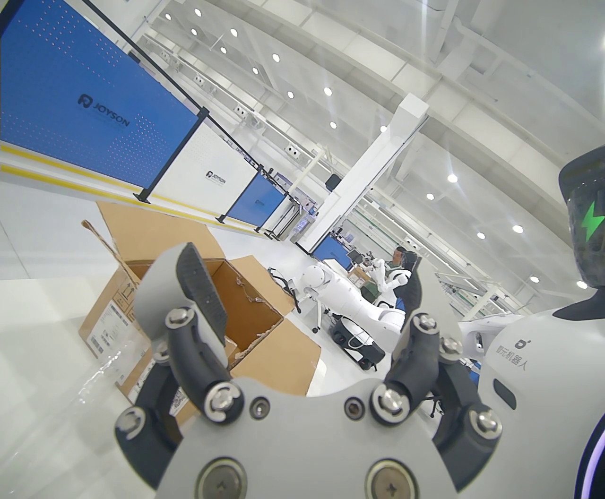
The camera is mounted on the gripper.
Input: Of the spot at (x=421, y=55) and the spot at (x=454, y=247), which one is farther from the camera?
Output: spot at (x=454, y=247)
Input: I need to know: is the spot at (x=457, y=86) nearer the camera than the spot at (x=508, y=330) is? Yes or no?
Output: no
Input: The spot at (x=465, y=270) — depth in metres?
Output: 8.23
Input: Estimate how far the spot at (x=468, y=109) lies from the spot at (x=421, y=55) in the physical scene. I need it in metres.
Output: 2.19
Input: From where this photo was taken, how far away is the spot at (x=516, y=149) in metres?
Output: 5.85
Input: Estimate the distance between the camera and the spot at (x=468, y=109). I need it in metres.
Output: 6.27
Input: Estimate the true distance between the spot at (x=508, y=330) and the spot at (x=454, y=247). I need it in metres.
Output: 9.57
